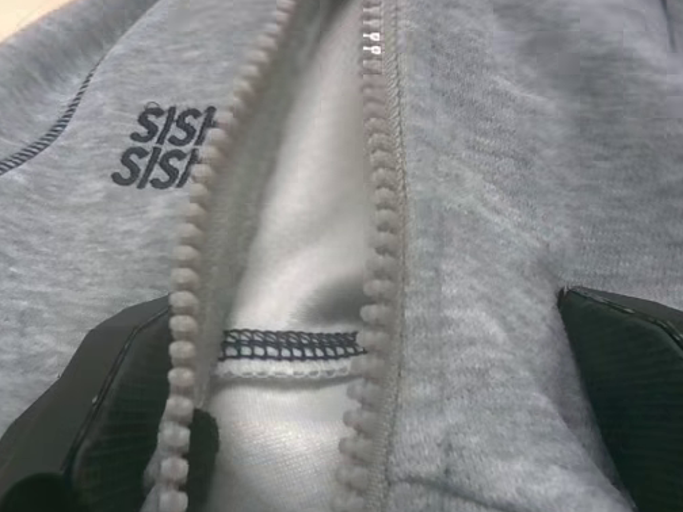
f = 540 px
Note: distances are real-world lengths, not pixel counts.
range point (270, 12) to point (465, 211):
69 mm.
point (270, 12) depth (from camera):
125 mm.
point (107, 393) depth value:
64 mm.
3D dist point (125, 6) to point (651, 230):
142 mm.
